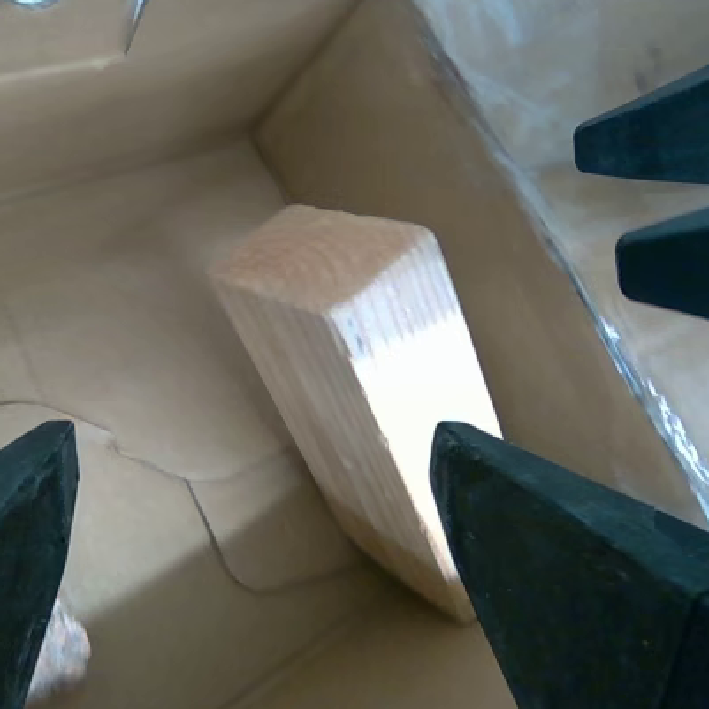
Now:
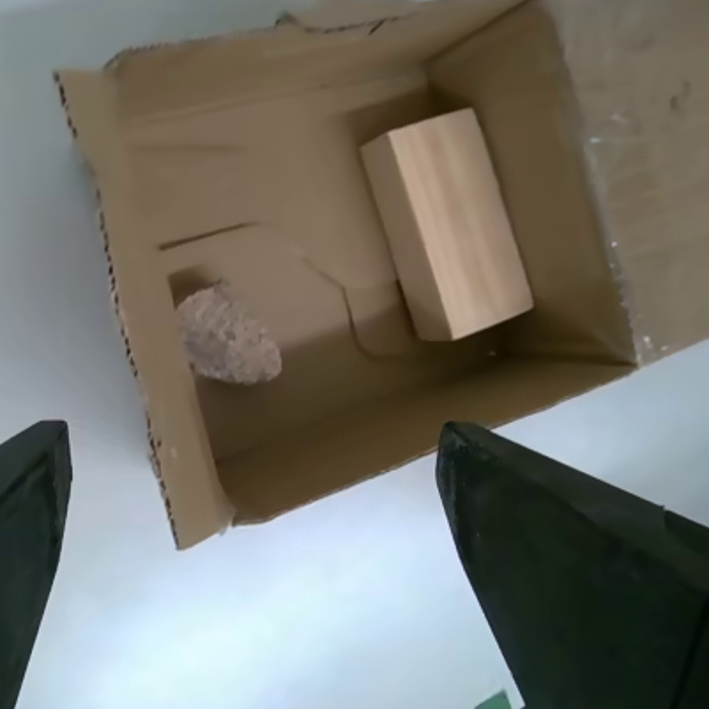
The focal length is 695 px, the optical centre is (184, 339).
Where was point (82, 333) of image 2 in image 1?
out of view
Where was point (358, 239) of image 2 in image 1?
[197, 397]
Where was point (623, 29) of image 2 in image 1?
out of view
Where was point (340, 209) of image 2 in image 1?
[159, 354]
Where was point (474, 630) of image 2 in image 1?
out of view
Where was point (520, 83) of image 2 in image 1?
[388, 114]
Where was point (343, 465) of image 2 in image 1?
out of view
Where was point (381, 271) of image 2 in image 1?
[253, 440]
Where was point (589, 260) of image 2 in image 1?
[576, 367]
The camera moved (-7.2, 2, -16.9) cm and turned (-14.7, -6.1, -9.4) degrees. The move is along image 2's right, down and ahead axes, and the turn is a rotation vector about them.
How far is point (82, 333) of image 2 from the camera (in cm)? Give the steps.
Same point in image 1: out of view, so can't triangulate
Depth ≈ 38.8 cm
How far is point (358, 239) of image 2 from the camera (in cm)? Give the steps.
Same point in image 1: (197, 397)
Lens distortion: small
With the camera's turn undone = (197, 397) rotated by (14.7, 6.1, 9.4) degrees = (277, 225)
Parallax in x = 277 − 358 = -81 px
Pixels from centre = 277 − 184 = 93 px
Depth = (focal length × move right − pixels from centre × move ahead) ÷ parallax = (695 × (-7.2) − 93 × (-16.9)) ÷ (-81) = (-5004 − (-1571.7)) ÷ (-81) = -3432.3 ÷ (-81) = 42.4 cm
